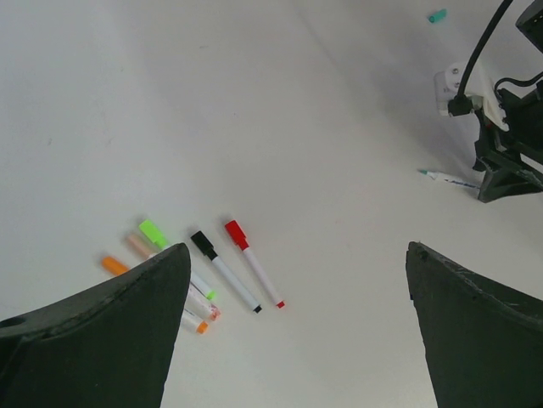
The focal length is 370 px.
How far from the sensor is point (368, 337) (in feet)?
1.226

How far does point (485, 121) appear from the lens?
13.74 inches

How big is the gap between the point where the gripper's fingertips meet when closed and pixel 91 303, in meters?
0.081

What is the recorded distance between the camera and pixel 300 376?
0.354 meters

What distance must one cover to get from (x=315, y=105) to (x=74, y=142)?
0.287m

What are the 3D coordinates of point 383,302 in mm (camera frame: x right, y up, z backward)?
(124, -107, -388)

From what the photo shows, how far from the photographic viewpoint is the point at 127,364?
9.8 cm

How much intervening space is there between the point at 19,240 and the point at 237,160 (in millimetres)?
233

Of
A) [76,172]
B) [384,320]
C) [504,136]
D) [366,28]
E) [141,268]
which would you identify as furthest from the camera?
[366,28]

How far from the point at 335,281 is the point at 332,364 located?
0.083 metres

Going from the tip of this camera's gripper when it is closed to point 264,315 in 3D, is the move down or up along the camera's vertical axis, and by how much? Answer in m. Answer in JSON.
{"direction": "down", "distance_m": 0.095}

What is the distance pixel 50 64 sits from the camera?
0.459m

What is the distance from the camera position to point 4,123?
1.393 ft

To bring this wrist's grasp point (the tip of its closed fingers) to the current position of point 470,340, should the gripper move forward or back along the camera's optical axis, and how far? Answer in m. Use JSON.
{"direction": "back", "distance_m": 0.061}

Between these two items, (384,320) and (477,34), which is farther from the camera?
(477,34)

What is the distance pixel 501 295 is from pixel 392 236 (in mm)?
344

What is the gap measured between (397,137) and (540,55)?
327 mm

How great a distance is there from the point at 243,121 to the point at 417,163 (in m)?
0.229

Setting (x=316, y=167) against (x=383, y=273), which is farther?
(x=316, y=167)

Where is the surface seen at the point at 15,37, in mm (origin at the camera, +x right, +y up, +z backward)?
(-310, 202, -469)

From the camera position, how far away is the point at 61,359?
73mm

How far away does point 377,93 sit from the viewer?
1.615 feet

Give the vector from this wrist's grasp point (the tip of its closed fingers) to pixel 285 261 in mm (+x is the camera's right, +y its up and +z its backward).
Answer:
(5, -44, -247)

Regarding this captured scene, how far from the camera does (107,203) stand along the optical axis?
40.1 cm

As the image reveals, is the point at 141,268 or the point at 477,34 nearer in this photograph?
the point at 141,268

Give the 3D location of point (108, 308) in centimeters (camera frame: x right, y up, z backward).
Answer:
(-3.8, -2.5, -8.9)

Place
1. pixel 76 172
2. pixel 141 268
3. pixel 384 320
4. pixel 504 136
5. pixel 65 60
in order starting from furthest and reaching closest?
pixel 65 60 > pixel 76 172 > pixel 384 320 > pixel 504 136 > pixel 141 268
